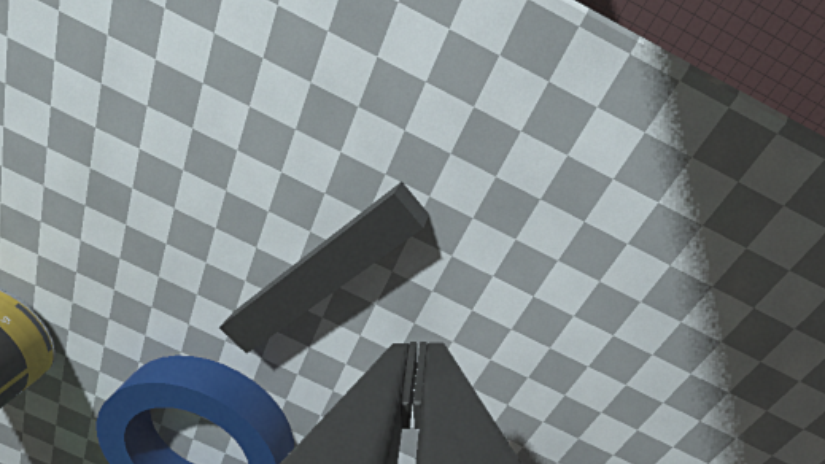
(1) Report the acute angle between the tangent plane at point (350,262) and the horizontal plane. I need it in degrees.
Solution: 0°
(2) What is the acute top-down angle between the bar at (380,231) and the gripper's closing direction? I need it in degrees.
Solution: 38°
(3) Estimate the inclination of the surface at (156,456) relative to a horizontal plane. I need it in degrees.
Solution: 90°
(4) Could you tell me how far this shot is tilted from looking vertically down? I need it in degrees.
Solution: 26°
